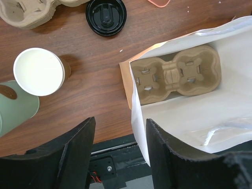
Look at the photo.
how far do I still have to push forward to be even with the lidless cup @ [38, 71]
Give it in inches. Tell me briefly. Looks like 5.6 inches.
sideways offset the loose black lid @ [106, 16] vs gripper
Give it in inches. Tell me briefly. Around 1.6 inches to the left.
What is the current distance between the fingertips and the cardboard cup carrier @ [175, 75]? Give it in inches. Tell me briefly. It's 9.7 inches.
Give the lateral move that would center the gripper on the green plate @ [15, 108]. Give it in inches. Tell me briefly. 8.6 inches to the left to line up with the green plate @ [15, 108].
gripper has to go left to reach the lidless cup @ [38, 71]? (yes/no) Yes.
